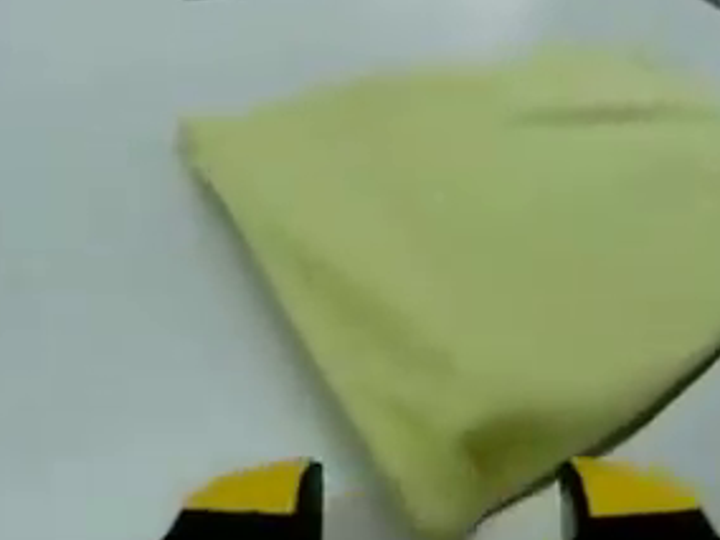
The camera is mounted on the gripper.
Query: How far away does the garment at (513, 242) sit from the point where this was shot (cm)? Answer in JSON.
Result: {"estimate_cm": 20.8}
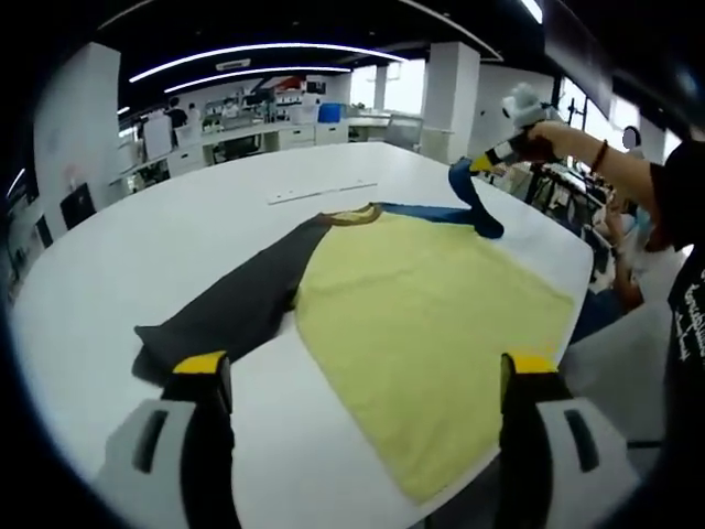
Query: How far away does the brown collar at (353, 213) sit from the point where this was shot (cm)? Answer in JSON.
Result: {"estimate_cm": 45.0}
